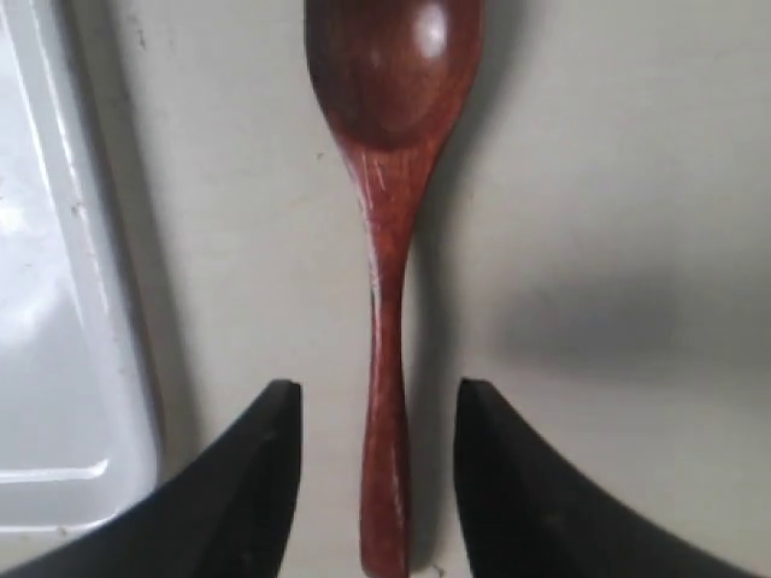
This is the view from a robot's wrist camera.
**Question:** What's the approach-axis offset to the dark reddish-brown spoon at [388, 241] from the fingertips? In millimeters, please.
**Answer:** That'd be 34 mm.

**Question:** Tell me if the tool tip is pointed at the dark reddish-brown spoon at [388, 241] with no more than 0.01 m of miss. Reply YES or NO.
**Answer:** NO

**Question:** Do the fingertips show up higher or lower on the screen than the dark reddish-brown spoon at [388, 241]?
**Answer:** In the photo, the fingertips appear lower than the dark reddish-brown spoon at [388, 241].

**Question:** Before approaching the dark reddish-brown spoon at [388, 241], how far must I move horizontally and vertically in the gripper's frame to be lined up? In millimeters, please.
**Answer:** It's 2 mm to the right and 27 mm up in the gripper's frame.

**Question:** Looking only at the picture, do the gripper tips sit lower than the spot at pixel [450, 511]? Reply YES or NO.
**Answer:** NO.

